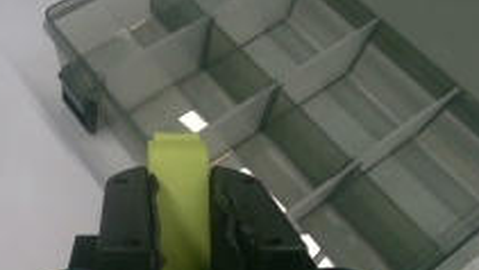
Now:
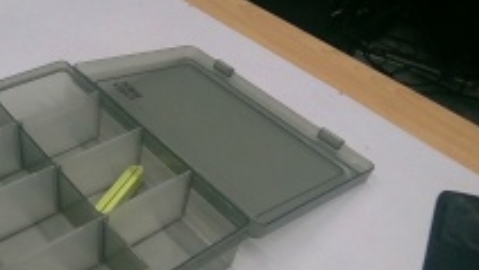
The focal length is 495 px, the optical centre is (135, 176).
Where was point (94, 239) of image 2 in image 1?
[335, 187]
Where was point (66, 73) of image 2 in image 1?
out of view
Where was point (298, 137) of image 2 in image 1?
out of view
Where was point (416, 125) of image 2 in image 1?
out of view
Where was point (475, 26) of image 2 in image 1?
out of view
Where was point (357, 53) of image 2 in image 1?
out of view
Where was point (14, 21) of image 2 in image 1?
out of view
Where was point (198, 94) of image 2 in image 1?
out of view
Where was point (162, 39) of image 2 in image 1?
out of view
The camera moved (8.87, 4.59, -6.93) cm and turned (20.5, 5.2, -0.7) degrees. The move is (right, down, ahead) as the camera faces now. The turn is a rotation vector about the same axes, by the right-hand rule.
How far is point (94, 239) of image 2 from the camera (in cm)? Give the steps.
Same point in image 1: (335, 187)
Lens distortion: small
Corrected for the turn = (335, 187) rotated by (-20.5, -5.2, 0.7) degrees = (296, 373)
Disparity in x = 296 - 94 = 202 px
Pixels from centre = 296 - 135 = 161 px
Depth = (focal length × move right - pixels from centre × move ahead) / disparity = (495 × 8.87 - 161 × (-6.93)) / 202 = (4390.65 - (-1115.73)) / 202 = 5506.38 / 202 = 27.3 cm
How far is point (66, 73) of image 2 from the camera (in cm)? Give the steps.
Same point in image 1: out of view, so can't triangulate
Depth ≈ 37.6 cm
